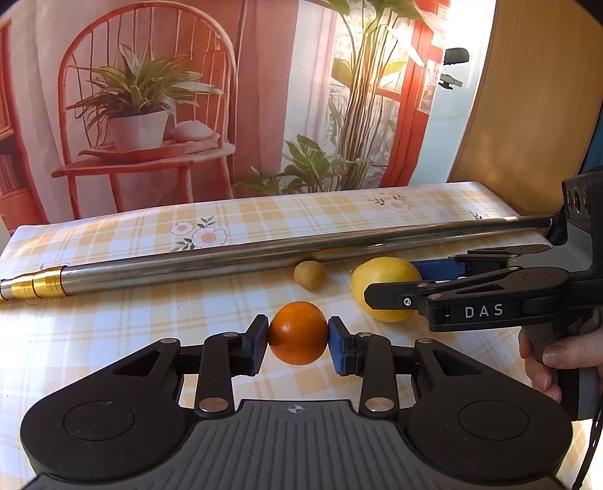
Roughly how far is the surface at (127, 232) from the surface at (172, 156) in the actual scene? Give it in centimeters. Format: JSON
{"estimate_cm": 33.5}
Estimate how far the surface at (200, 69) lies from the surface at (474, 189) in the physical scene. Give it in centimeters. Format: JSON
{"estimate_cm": 60.8}
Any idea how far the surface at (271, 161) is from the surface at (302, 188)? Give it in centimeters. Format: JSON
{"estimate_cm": 10.9}
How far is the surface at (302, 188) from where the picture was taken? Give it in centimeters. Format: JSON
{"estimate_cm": 70.3}
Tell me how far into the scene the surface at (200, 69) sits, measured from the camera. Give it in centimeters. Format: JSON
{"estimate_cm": 44.6}
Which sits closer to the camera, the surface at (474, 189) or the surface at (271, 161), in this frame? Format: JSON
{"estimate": "surface at (474, 189)"}
